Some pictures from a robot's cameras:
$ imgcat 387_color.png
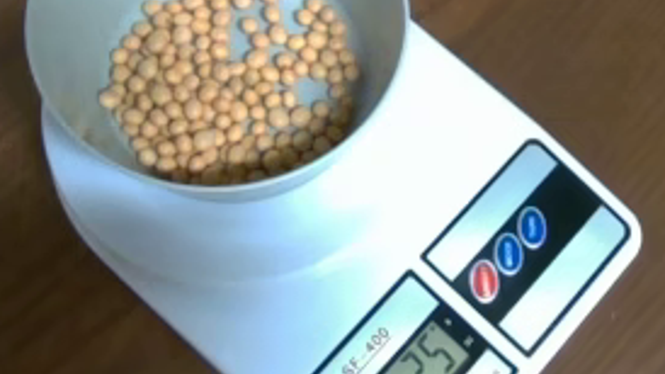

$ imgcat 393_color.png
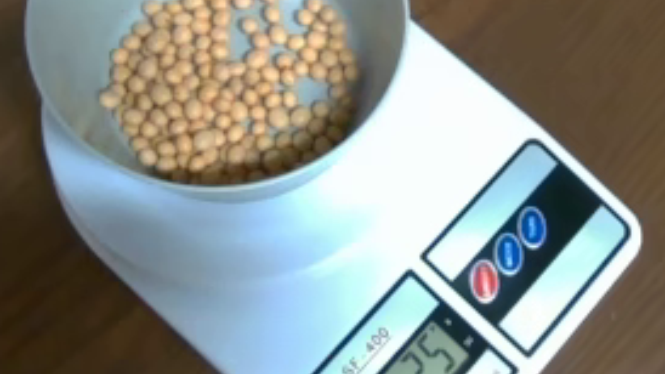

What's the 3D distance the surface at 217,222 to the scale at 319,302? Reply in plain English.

The straight-line distance between the surface at 217,222 and the scale at 319,302 is 4.6 centimeters.

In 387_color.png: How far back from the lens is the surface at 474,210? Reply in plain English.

The image puts the surface at 474,210 at a depth of 30.0 centimeters.

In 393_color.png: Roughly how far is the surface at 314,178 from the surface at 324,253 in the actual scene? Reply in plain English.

The surface at 314,178 and the surface at 324,253 are 3.7 centimeters apart.

